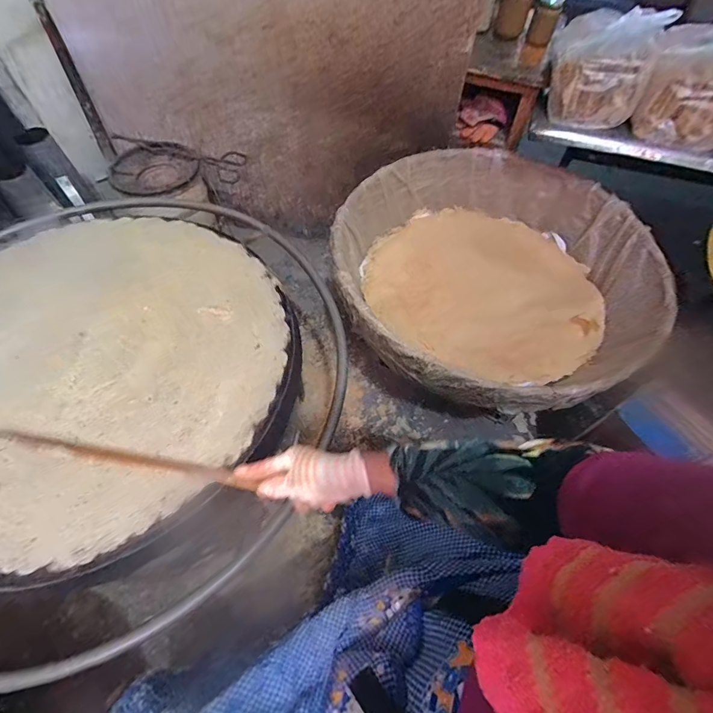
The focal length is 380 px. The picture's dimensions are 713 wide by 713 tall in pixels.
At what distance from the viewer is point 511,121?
112.5cm

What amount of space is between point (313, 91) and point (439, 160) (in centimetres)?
41.6

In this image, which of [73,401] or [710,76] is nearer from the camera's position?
[73,401]

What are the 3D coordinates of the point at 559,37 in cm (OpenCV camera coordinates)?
(55.0, -86.5, 103.9)

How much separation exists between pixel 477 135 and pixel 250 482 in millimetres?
1149

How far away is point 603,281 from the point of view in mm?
1038

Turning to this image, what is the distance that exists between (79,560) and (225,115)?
1272 mm

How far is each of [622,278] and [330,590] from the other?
101.1 centimetres

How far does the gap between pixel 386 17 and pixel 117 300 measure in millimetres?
930

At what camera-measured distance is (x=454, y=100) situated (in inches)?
41.56

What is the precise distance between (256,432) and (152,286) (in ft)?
1.125

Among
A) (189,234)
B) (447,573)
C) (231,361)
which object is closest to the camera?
(447,573)

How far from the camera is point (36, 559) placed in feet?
1.477

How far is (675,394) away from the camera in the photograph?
2.313 ft

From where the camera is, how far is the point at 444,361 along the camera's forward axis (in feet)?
2.963

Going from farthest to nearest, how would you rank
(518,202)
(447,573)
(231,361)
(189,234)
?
(518,202) → (189,234) → (231,361) → (447,573)

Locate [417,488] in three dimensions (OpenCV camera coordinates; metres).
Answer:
(0.067, 0.144, 0.419)

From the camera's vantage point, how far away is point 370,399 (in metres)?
1.171

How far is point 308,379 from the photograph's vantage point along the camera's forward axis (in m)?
1.200

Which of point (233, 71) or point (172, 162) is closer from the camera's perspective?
point (233, 71)

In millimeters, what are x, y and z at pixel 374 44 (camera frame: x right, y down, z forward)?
(46, -811, 997)

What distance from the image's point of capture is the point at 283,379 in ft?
1.960

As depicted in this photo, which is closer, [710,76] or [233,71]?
[710,76]
